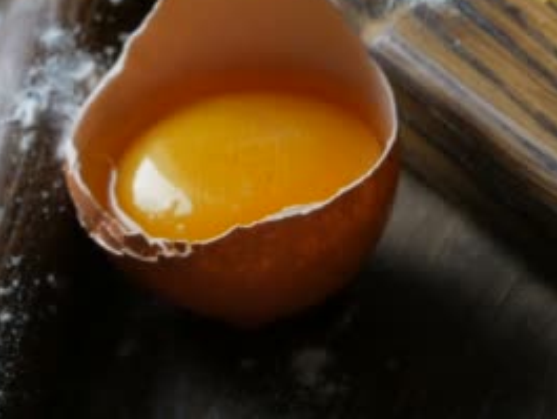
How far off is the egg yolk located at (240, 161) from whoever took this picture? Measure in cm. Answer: I'd estimate 31.9 centimeters.
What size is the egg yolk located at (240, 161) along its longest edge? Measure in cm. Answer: Maybe 3.5 centimeters.
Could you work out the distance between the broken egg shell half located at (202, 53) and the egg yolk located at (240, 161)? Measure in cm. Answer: Roughly 2.0 centimeters in a straight line.
